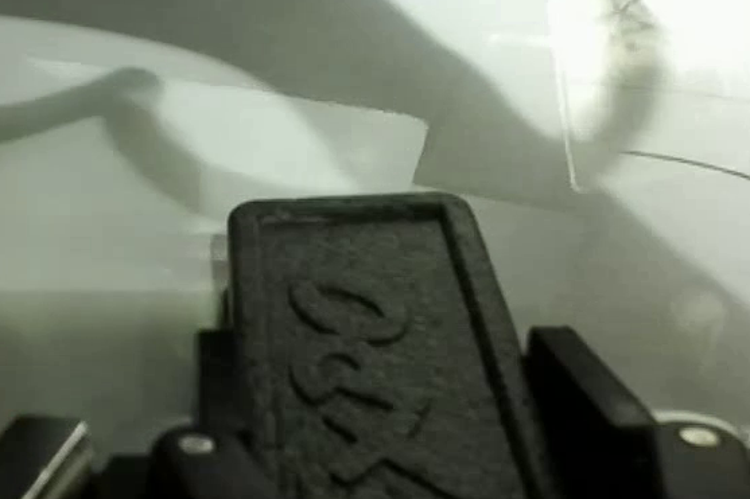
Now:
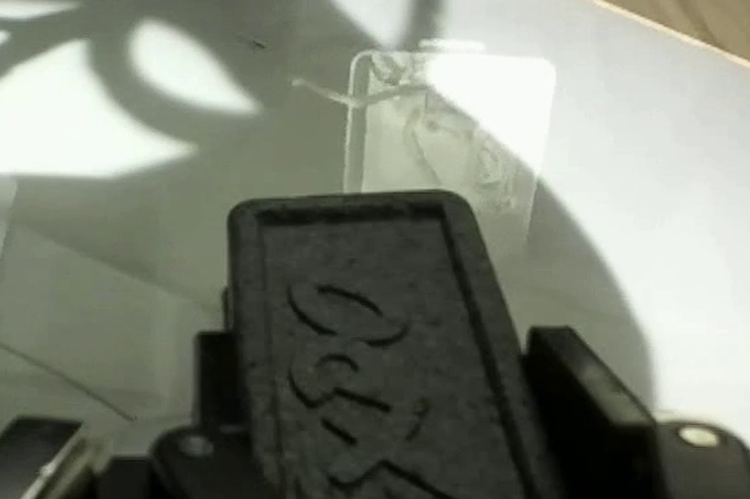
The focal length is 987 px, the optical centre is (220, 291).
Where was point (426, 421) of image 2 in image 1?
moved
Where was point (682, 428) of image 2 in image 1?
on the gripper
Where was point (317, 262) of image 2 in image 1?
moved
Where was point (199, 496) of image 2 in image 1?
on the gripper
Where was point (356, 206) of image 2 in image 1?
on the gripper
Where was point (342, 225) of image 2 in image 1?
on the gripper
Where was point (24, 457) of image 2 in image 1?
on the gripper
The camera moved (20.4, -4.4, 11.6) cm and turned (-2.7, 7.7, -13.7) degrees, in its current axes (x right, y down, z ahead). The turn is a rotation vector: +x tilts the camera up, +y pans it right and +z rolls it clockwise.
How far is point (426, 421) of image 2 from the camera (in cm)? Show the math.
Match in image 1: it moved, so can't triangulate
Depth by eye ≈ 15.2 cm
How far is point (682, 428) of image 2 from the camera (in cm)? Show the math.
Match in image 1: it moves with the camera, so can't triangulate
Depth by eye ≈ 12.9 cm
